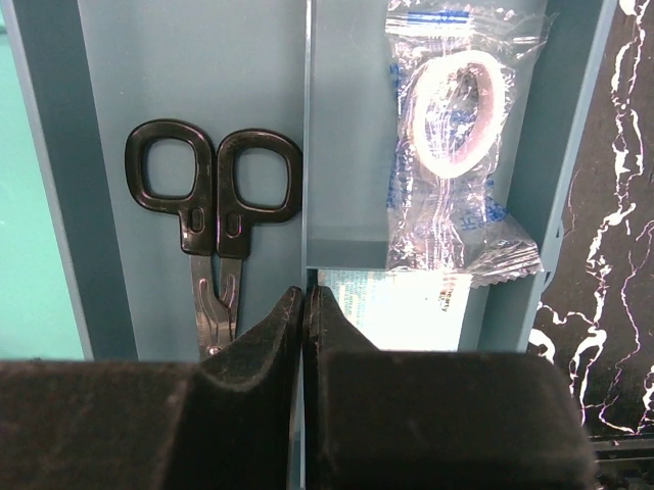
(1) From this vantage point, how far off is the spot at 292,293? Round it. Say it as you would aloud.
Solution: five inches
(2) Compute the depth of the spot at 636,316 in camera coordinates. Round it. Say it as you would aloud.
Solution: twelve inches
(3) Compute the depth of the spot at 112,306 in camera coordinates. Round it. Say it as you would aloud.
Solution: six inches
